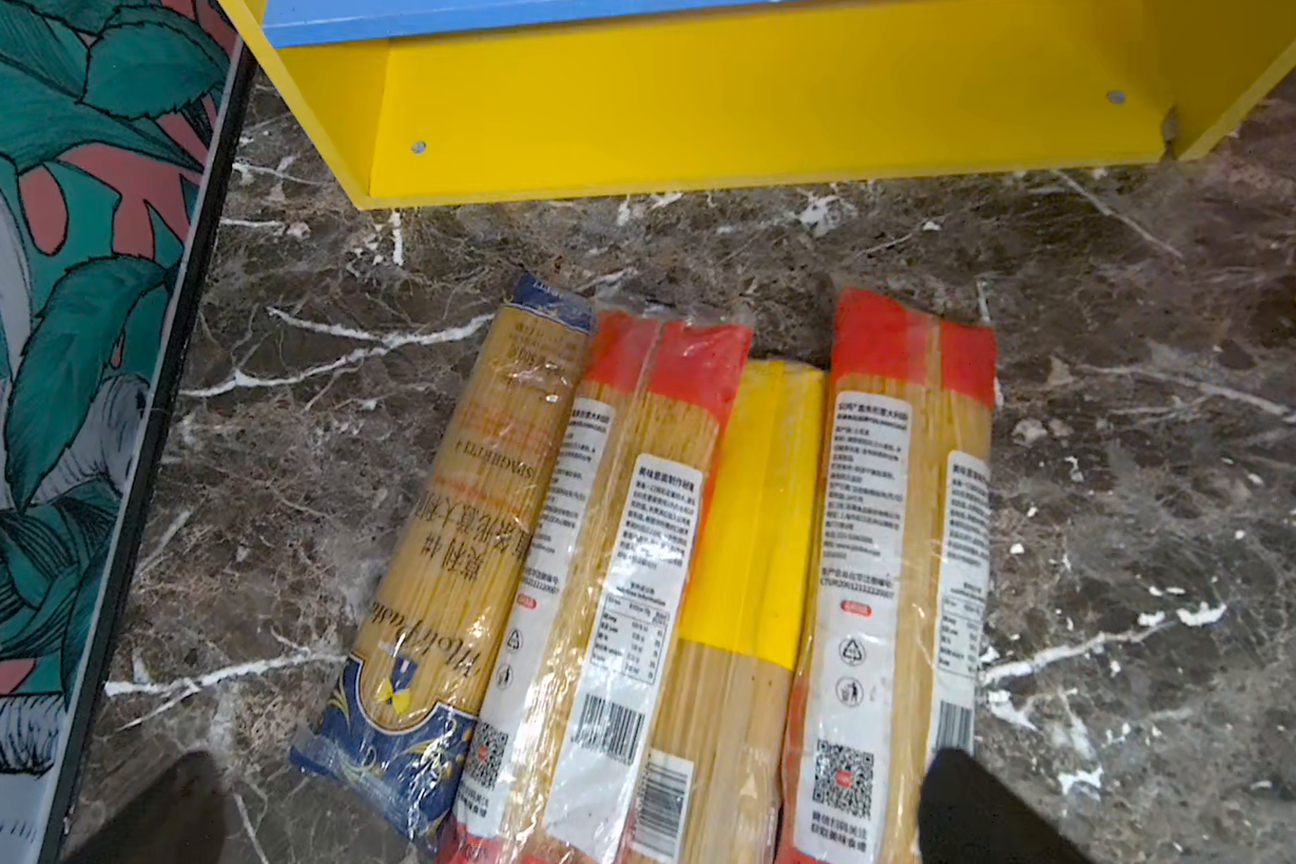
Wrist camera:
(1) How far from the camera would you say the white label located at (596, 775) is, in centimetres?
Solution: Its depth is about 30.5 centimetres.
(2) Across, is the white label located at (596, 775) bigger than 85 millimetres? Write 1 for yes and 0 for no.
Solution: 0
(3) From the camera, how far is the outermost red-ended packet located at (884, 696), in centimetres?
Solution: 29.7 centimetres.
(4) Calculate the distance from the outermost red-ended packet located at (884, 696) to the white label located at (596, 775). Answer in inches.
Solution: About 4.9 inches.
